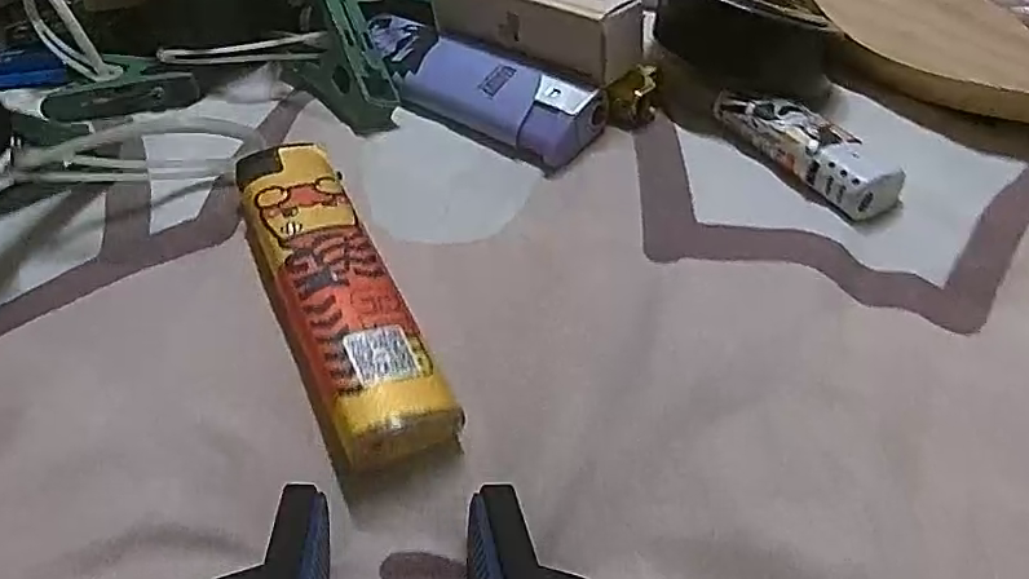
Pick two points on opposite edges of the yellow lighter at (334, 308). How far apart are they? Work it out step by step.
Actual span ≈ 2.2 cm
Edge pixels: (282, 329), (396, 284)
Span in pixels = √((396 - 282)² + (329 - 284)²) = 123 px
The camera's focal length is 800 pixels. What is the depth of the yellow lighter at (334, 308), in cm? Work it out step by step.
Depth = focal length · actual span / span in pixels = 800 · 2.2 / 123 = 14.3 cm
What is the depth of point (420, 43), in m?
0.203
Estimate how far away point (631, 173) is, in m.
0.169
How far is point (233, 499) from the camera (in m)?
0.122
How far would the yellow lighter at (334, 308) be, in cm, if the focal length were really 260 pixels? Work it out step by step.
Depth = focal length · actual span / span in pixels = 260 · 2.2 / 123 = 4.7 cm
